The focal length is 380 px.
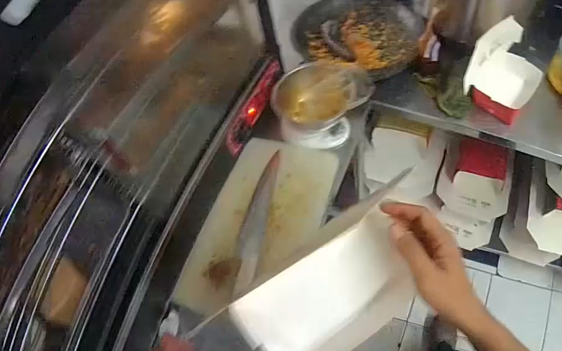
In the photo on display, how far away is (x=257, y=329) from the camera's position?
38.8cm

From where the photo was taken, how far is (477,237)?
1.339 m

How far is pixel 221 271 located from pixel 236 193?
0.163 m

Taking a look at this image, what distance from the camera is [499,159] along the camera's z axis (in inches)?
48.00

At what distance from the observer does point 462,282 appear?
0.336m

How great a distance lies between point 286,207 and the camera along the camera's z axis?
0.755 m

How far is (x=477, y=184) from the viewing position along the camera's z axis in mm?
1318

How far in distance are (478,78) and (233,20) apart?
0.542 metres

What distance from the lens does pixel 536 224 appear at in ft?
3.495

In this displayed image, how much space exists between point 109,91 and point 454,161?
4.006 ft

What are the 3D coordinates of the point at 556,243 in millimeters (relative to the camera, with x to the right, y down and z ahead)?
(957, 241, 1069)

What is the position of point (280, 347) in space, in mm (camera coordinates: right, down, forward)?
(-7, 187, 389)

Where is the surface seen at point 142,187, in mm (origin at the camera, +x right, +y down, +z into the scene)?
(-246, 19, 643)

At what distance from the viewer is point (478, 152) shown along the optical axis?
4.188ft

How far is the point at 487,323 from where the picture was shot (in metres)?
0.315
